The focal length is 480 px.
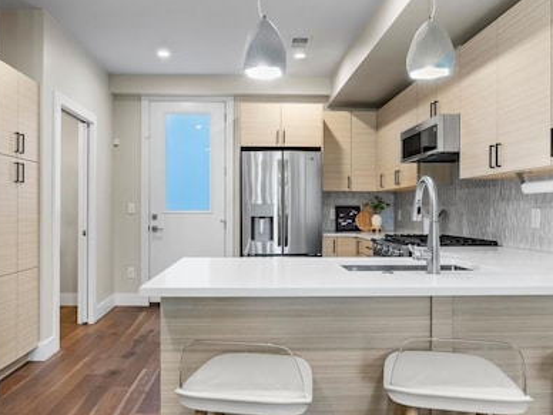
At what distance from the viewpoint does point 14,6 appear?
3.45 m

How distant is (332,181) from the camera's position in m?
5.15

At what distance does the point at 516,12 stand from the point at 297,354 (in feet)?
6.77

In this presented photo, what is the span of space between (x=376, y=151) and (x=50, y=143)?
320cm

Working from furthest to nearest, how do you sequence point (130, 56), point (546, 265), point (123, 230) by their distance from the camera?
point (123, 230), point (130, 56), point (546, 265)

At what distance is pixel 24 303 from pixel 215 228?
2.58 m

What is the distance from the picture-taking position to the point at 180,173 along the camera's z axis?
18.3ft

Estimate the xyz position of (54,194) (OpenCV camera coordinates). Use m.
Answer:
(-1.75, -0.10, 3.71)

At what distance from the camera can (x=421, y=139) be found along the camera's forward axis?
11.5 ft

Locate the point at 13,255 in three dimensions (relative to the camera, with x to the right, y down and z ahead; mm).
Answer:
(-1735, 319, 3078)

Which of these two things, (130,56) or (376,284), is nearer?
(376,284)

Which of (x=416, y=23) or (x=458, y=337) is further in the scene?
(x=416, y=23)

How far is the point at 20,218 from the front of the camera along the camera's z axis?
3.19 metres

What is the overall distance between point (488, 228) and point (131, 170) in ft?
12.7

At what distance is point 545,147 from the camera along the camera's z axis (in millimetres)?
2256

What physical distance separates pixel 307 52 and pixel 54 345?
3364 mm

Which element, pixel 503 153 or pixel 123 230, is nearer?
pixel 503 153

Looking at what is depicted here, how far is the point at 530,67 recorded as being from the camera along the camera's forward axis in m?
2.37

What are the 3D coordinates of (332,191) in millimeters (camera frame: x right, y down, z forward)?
(620, -175, 5344)

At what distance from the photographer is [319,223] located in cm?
491

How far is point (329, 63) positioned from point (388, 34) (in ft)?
5.50

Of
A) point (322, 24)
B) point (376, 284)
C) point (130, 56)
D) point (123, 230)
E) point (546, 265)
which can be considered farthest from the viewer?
point (123, 230)

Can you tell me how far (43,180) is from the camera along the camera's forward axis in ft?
11.5
